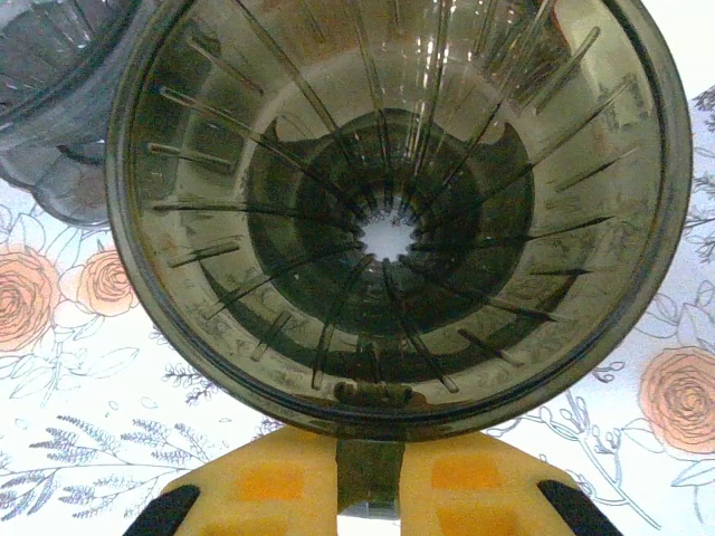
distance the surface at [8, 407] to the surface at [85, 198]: 3.3 inches
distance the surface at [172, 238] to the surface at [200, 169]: 0.8 inches
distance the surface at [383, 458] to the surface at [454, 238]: 3.5 inches
